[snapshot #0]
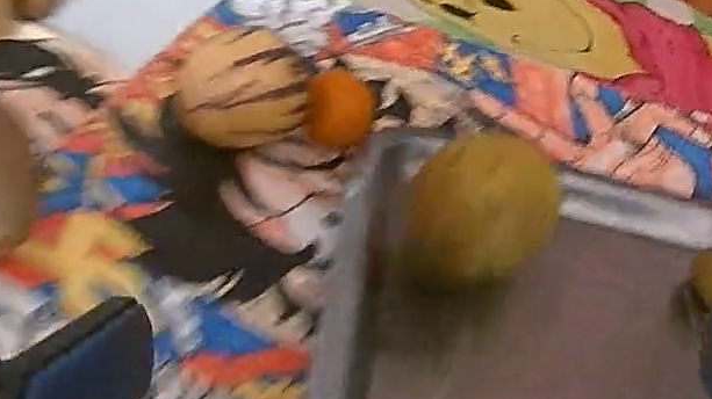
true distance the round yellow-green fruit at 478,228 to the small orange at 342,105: 0.087 m
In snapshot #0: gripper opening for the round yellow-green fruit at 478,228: 0.056 m
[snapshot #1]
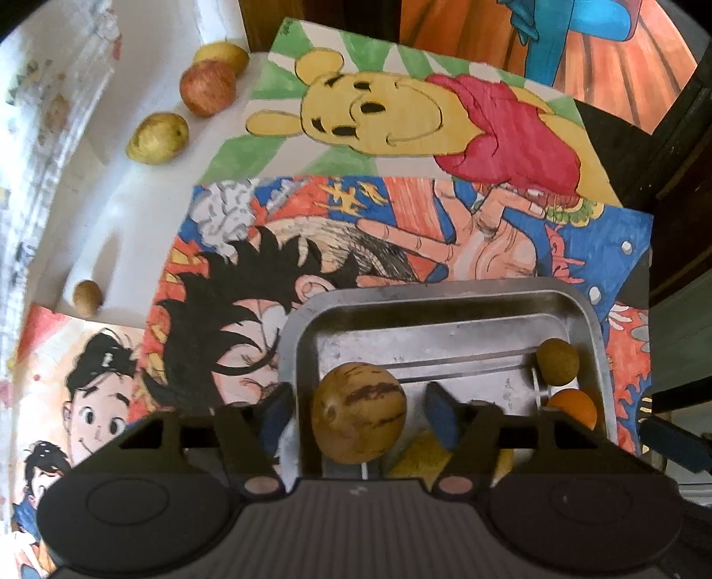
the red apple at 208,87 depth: 0.241 m
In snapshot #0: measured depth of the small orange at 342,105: 0.352 m
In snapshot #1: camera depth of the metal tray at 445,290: 0.188 m
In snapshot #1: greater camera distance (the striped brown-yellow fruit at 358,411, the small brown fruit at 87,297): The small brown fruit
